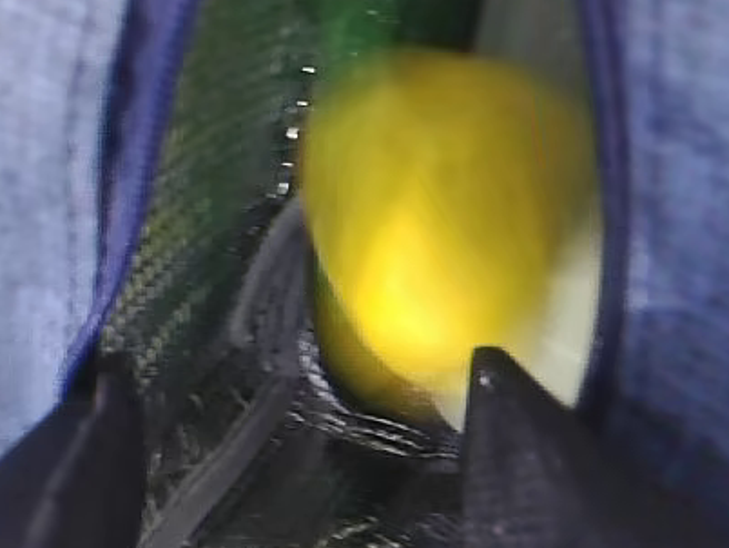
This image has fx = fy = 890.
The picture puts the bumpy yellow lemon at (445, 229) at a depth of twelve centimetres.
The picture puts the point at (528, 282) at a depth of twelve centimetres.
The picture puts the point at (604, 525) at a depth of eight centimetres.
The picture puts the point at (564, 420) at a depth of ten centimetres.
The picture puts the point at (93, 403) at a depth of ten centimetres.
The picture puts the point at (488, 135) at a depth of twelve centimetres.
